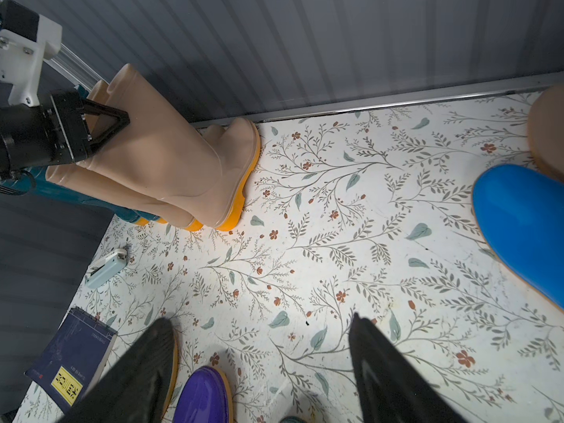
In the wrist view, the vertical jog that puts the tool tip in line with the bright blue rain boot at <204, 404> is 30.9 cm down.
The estimated depth of the beige boot at <156, 157> from the camera is 35.5 cm.
In the photo, the beige boot at <156, 157> is found to the left of the gripper.
The bright blue rain boot at <204, 404> lies ahead of the gripper tips, along the gripper axis, by 12.6 cm.
